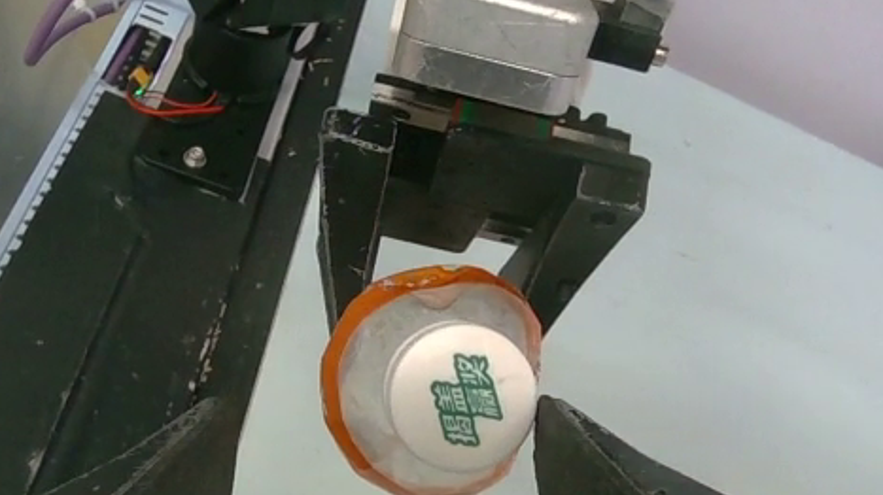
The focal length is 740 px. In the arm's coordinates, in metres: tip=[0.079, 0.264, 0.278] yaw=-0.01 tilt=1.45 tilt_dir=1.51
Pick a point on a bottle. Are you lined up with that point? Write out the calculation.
Bottle: pixel (432, 354)
Going straight down, the gripper lands at: (377, 418)
Error right in the picture ≈ 0.008 m
Error up in the picture ≈ 0.011 m
Picture right, in the arm's axes = (cos(yaw), sin(yaw)) = (cos(-0.01), sin(-0.01)) = (1.000, -0.010)
Picture up, in the arm's axes = (-sin(yaw), cos(yaw)) = (0.010, 1.000)
Move = error right × picture right + error up × picture up = 0.008 × (1.000, -0.010) + 0.011 × (0.010, 1.000) = (0.008, 0.011) m
Goal = tip + move = (0.079, 0.264) + (0.008, 0.011) = (0.087, 0.275) m
Distance to move = √(0.008² + 0.011²) = 0.014 m
Lined up (within 0.02 m)? 0.014 < 0.02, so yes
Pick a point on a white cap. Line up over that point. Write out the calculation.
White cap: pixel (462, 392)
Going straight down, the gripper lands at: (377, 418)
Error right in the picture ≈ 0.015 m
Error up in the picture ≈ 0.004 m
Picture right, in the arm's axes = (cos(yaw), sin(yaw)) = (cos(-0.01), sin(-0.01)) = (1.000, -0.010)
Picture up, in the arm's axes = (-sin(yaw), cos(yaw)) = (0.010, 1.000)
Move = error right × picture right + error up × picture up = 0.015 × (1.000, -0.010) + 0.004 × (0.010, 1.000) = (0.015, 0.004) m
Goal = tip + move = (0.079, 0.264) + (0.015, 0.004) = (0.094, 0.268) m
Distance to move = √(0.015² + 0.004²) = 0.016 m
Lined up already (within 0.02 m)? 0.016 < 0.02, so yes
